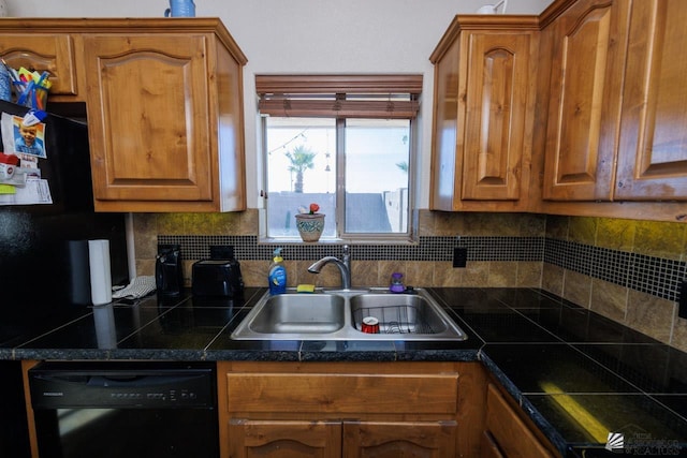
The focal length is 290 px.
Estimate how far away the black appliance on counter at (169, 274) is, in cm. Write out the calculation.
Edges: (167, 243), (170, 298)
True size ≈ 28.1 cm
Apparent size = √((170 − 167)² + (298 − 243)²) = 55 px
Distance from the camera = focal length × true size / apparent size = 290 × 28.1 / 55 = 148.2 cm
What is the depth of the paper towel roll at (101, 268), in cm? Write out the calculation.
Edges: (98, 239), (102, 305)
True size ≈ 30.4 cm
Apparent size = √((102 − 98)² + (305 − 239)²) = 66 px
Distance from the camera = focal length × true size / apparent size = 290 × 30.4 / 66 = 133.6 cm
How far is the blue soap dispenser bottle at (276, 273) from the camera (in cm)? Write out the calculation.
Edges: (277, 247), (277, 294)
True size ≈ 25.0 cm
Apparent size = 294 − 247 = 47 px
Distance from the camera = focal length × true size / apparent size = 290 × 25.0 / 47 = 154.3 cm
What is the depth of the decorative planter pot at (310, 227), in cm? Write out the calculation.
Edges: (296, 224), (324, 224)
True size ≈ 16.4 cm
Apparent size = 324 − 296 = 28 px
Distance from the camera = focal length × true size / apparent size = 290 × 16.4 / 28 = 169.9 cm
